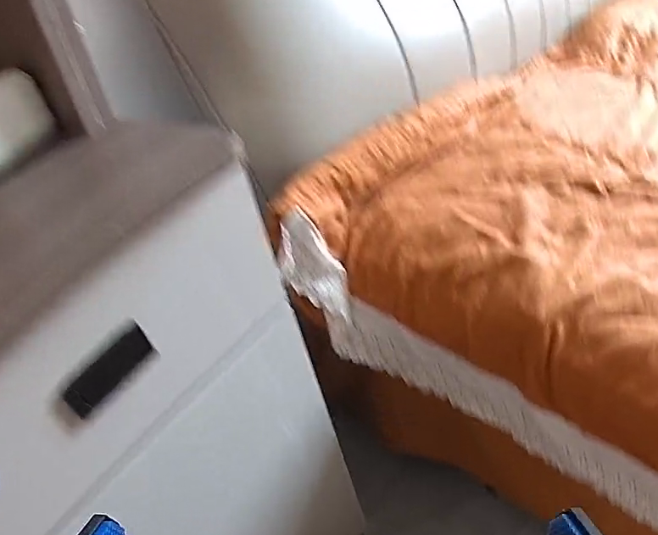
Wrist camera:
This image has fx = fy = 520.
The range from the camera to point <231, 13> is 58.9 cm.
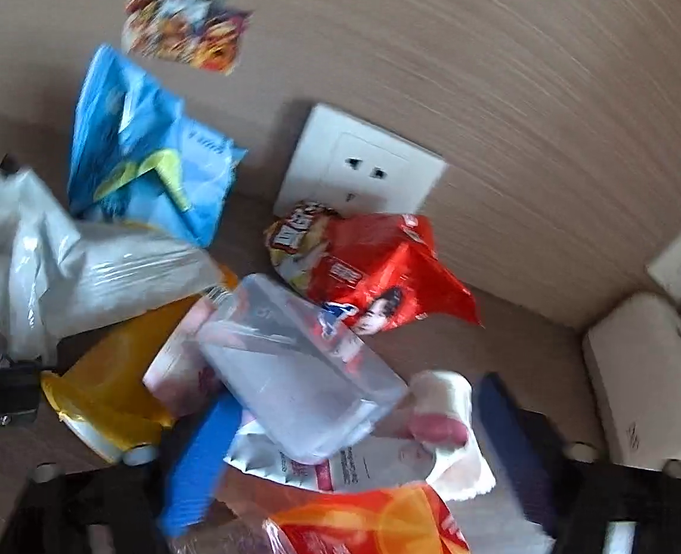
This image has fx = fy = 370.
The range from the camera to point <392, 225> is 18.3 cm.
